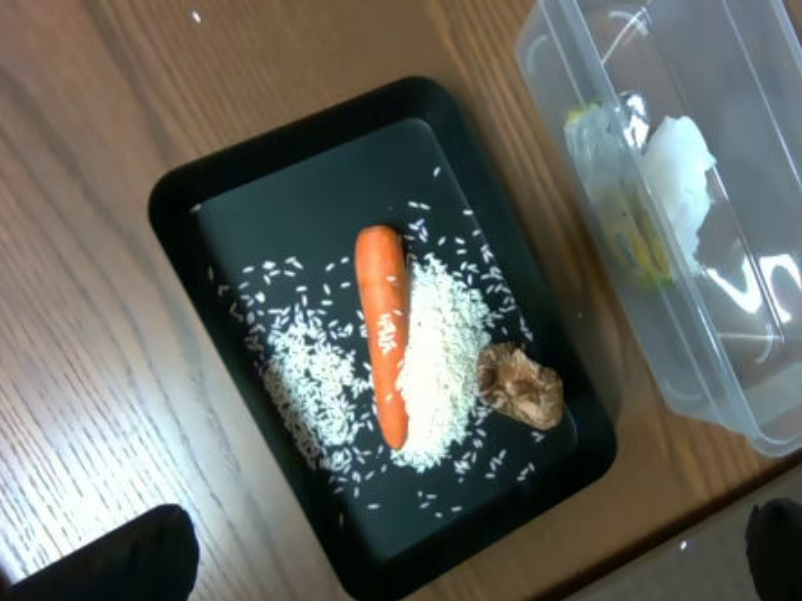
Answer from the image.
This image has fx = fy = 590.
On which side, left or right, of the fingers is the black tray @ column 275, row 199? left
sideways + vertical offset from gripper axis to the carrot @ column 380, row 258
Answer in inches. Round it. 2 to the left, then 2 down
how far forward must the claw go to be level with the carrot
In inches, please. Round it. 10
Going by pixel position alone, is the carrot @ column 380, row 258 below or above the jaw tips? Above.
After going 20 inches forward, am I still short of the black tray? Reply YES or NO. NO.
